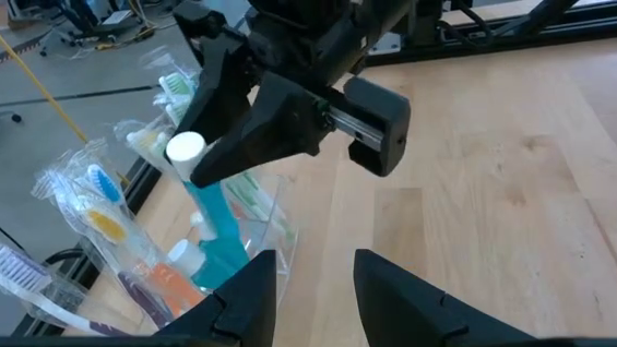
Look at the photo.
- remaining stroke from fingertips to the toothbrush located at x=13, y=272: 6.0 cm.
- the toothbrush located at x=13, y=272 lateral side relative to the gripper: Left.
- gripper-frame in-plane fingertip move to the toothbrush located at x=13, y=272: 14.8 cm to the left and 4.2 cm down.
